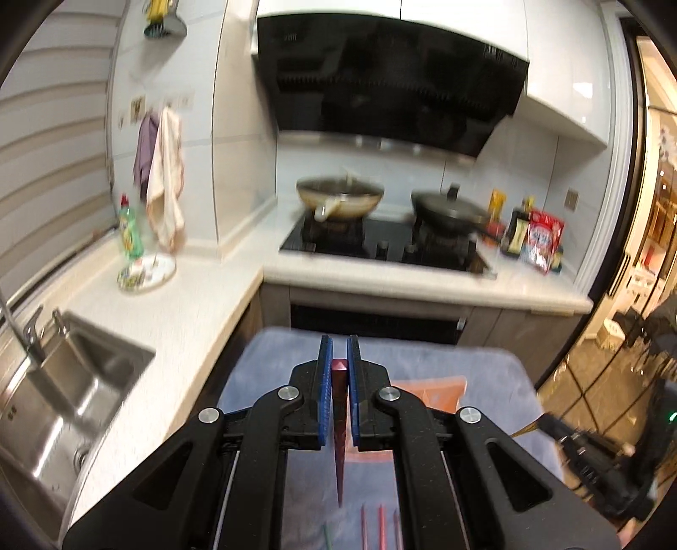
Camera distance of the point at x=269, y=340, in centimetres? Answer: 57 centimetres
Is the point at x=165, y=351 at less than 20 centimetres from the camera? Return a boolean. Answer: false
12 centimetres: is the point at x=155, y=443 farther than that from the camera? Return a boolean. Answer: true
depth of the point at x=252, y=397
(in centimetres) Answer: 43 centimetres
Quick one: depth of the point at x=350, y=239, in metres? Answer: 0.95 metres
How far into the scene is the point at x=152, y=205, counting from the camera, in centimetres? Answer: 59 centimetres
